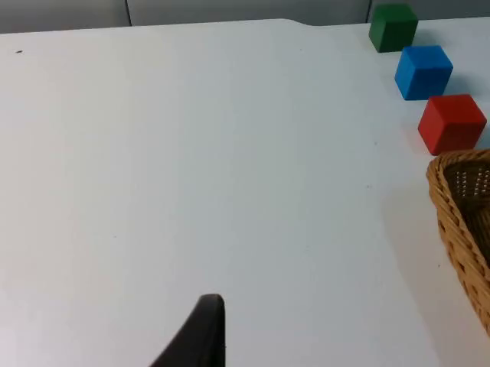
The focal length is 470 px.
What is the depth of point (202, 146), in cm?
56.7
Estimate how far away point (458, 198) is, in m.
0.483
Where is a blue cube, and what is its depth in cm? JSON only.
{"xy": [423, 72], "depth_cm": 59.5}
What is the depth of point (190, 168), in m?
0.541
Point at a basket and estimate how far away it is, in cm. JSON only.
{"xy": [459, 222], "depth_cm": 42.2}
